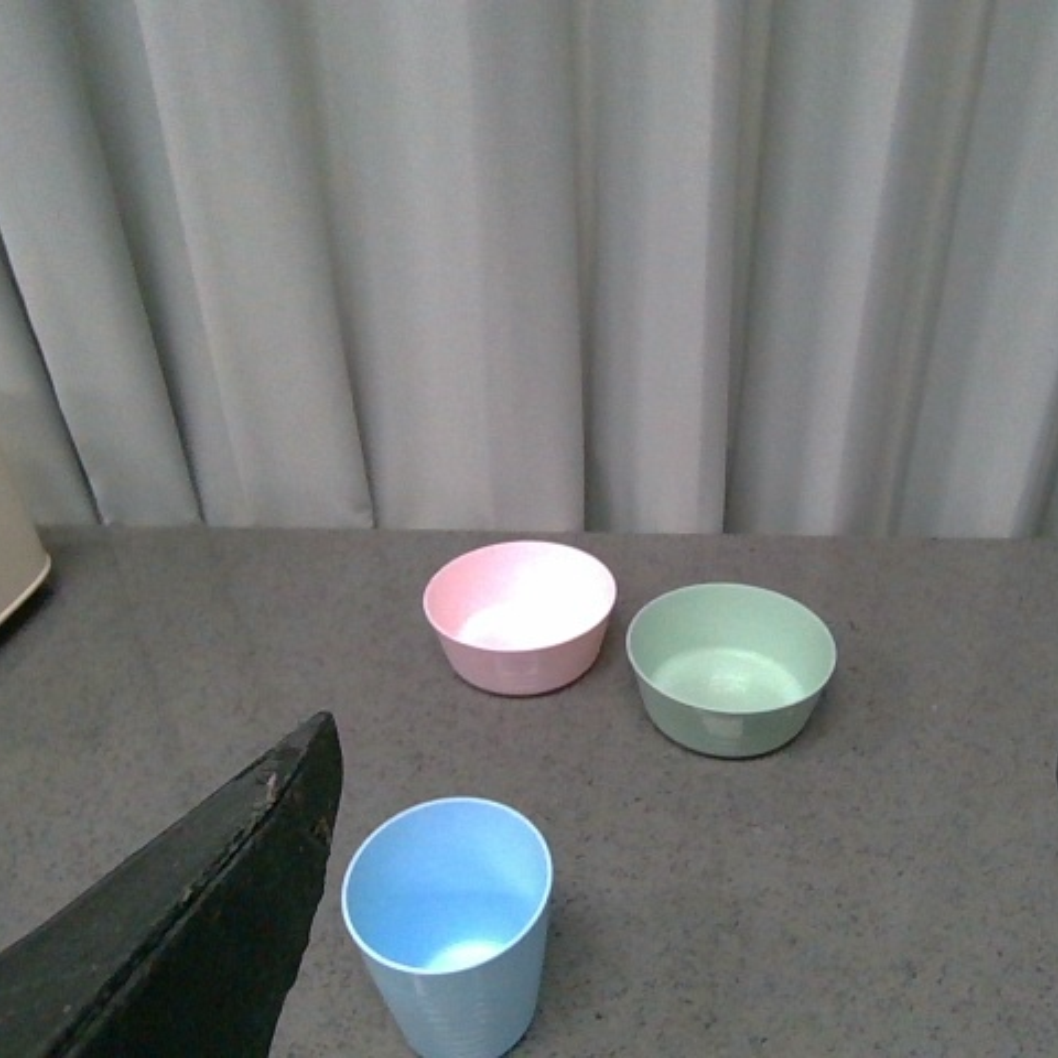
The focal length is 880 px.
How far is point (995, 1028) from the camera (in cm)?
35.6
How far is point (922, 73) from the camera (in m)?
0.551
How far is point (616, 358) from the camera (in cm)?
66.6
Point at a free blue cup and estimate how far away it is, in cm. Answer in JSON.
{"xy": [448, 882], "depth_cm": 37.1}
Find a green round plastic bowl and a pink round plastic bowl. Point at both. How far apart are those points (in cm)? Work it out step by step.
Green round plastic bowl: pixel (732, 660), depth ≈ 55.2 cm
Pink round plastic bowl: pixel (516, 611), depth ≈ 60.2 cm
Offset across the image ≈ 14.3 cm
Depth offset = 60.2 − 55.2 = 5.0 cm
Distance = √(offset across the image² + depth offset²) = √(14.3² + 5.0²) = 15.1 cm
